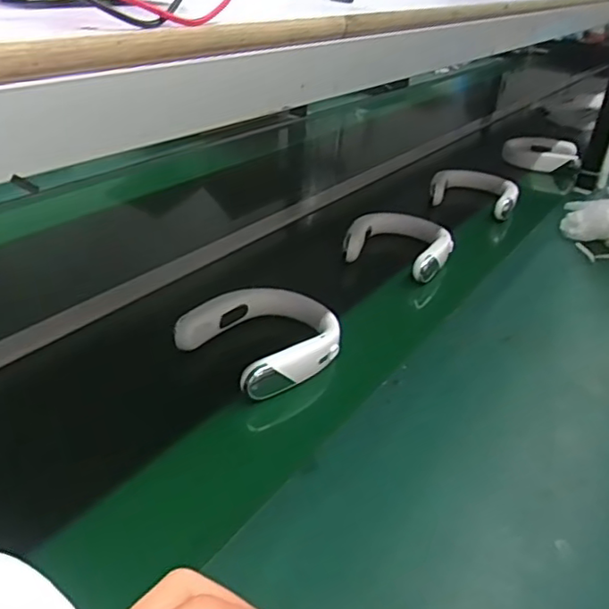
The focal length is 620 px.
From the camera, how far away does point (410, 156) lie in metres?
2.022

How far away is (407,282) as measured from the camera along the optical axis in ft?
3.626

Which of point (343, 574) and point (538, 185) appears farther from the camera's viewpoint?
point (538, 185)

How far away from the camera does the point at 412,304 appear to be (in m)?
1.098

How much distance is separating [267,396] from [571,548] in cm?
37.6

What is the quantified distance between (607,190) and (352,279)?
99.0 centimetres

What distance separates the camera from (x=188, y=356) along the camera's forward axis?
91.6 centimetres

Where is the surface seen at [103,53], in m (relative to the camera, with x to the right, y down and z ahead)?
(-0.094, -0.117, 0.288)

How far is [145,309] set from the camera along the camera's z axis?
3.098 feet

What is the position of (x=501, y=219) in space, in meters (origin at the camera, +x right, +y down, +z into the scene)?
(0.442, -0.192, 1.390)

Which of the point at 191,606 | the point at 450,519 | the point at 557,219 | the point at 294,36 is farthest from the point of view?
the point at 557,219

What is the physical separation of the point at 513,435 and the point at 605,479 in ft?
0.344

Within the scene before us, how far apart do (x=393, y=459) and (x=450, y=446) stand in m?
0.073

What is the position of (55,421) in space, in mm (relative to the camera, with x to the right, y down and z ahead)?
(-352, 166, 876)

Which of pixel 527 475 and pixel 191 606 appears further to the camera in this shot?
pixel 527 475

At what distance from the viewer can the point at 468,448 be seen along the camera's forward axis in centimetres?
69.3

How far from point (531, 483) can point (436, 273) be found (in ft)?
1.743

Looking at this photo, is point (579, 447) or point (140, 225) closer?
point (579, 447)

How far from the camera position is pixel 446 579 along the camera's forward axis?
560 millimetres

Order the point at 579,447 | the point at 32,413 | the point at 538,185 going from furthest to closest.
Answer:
the point at 538,185 → the point at 32,413 → the point at 579,447

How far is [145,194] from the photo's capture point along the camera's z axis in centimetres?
169.6

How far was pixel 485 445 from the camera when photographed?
0.698 metres

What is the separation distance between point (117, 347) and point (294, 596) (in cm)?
49.5
